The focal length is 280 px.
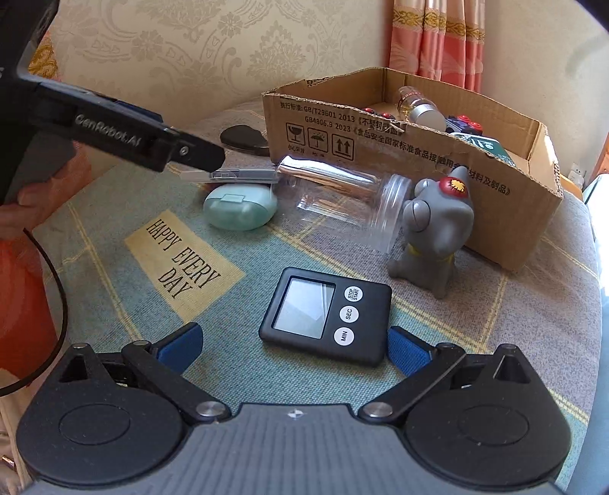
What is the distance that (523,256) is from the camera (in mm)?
153

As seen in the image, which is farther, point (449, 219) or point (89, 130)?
point (449, 219)

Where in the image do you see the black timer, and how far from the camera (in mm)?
(326, 316), 157 mm

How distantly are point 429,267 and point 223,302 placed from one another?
132 mm

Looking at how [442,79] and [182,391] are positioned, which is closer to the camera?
[182,391]

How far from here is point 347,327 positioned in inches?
5.94

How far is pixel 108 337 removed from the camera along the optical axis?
16.1 cm

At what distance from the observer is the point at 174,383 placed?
0.214 ft

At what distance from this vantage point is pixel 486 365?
6.9 cm

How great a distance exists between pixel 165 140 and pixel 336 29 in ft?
2.15

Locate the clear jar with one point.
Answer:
[343, 194]

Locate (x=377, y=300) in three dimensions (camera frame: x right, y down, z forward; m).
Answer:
(0.049, 0.023, 0.160)

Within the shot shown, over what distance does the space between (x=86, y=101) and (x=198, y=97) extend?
14.13 inches

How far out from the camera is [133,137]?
102 millimetres

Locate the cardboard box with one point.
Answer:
[419, 152]

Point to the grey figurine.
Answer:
(438, 232)

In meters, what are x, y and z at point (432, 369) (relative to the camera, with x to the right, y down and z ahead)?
(0.040, 0.032, 0.072)

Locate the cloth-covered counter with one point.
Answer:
(533,343)

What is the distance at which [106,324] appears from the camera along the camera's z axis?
0.17 metres

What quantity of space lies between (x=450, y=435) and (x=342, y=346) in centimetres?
10.1

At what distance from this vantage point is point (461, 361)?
2.97 inches
